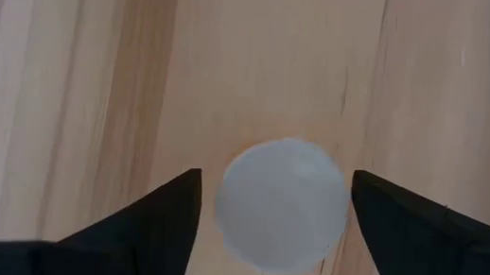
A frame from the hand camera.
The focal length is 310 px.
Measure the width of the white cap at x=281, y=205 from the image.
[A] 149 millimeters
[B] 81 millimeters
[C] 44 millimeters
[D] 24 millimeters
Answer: [C]
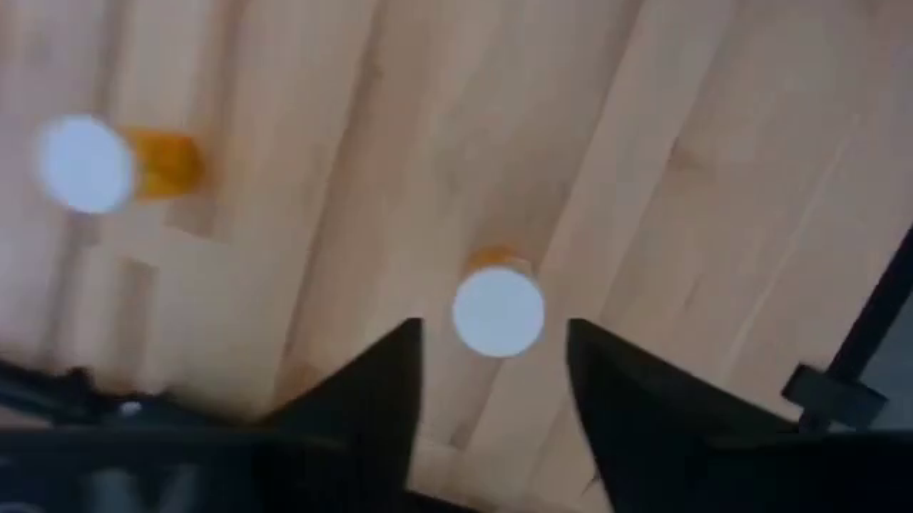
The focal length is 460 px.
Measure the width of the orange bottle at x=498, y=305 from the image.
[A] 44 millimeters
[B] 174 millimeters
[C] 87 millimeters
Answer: [A]
